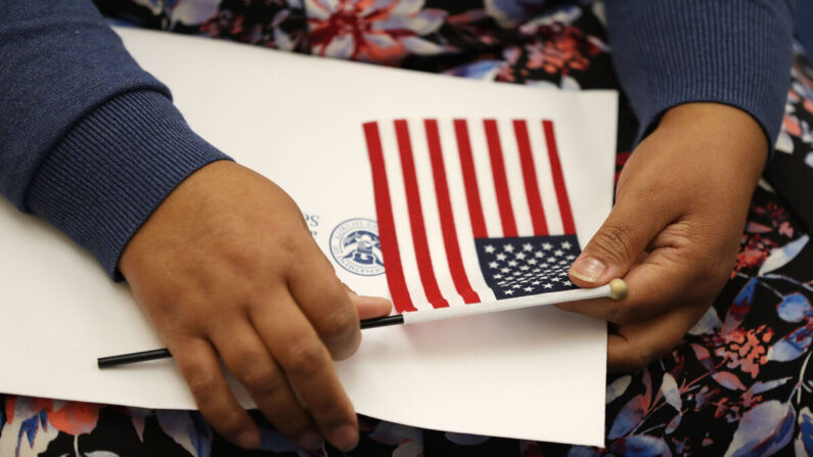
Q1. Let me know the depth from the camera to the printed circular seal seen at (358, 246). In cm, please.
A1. 38.4 centimeters

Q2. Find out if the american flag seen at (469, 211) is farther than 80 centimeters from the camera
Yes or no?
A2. no

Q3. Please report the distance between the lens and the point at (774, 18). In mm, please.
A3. 435 millimeters

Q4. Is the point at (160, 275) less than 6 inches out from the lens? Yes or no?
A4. no

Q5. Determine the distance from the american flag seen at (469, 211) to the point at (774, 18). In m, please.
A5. 0.192 meters

